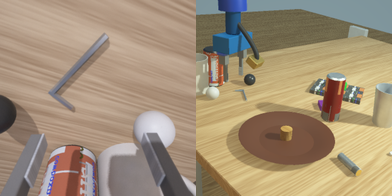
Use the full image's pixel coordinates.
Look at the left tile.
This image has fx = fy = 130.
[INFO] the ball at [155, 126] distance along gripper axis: 2.6 cm.
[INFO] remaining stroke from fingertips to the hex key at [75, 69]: 5.2 cm.
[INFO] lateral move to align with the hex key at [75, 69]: Left: 1.6 cm.
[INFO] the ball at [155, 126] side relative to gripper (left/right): Right.
